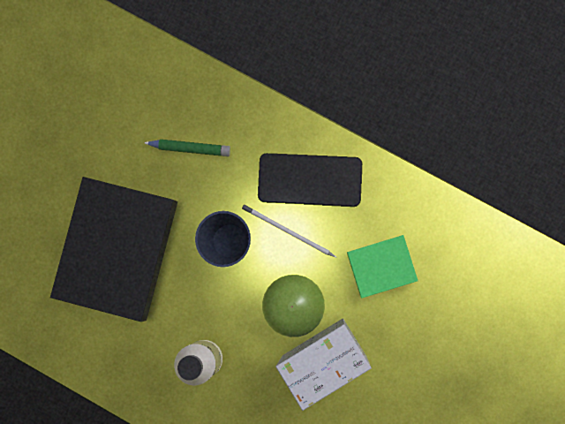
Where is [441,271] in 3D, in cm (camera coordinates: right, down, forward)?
(21.7, 8.1, 123.6)

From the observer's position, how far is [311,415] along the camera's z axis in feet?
4.045

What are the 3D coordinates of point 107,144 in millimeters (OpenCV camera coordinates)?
(-246, -95, 1275)

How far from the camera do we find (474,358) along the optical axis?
1226 mm

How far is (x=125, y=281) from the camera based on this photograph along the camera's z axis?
1.223 meters

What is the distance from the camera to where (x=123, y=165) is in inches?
50.05

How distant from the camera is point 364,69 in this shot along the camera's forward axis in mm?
2098

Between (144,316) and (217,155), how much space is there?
0.793 feet

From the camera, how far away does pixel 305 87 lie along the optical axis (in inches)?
82.79

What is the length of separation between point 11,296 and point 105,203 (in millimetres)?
193

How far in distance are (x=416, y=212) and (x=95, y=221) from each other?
1.430 feet

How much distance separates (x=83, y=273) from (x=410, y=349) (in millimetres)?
453

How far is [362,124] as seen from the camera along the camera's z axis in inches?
82.26

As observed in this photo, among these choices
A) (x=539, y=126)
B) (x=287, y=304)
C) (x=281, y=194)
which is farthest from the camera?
(x=539, y=126)

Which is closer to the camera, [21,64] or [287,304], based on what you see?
[287,304]

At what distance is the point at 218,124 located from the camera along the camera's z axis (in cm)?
126.8

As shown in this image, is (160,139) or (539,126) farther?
(539,126)
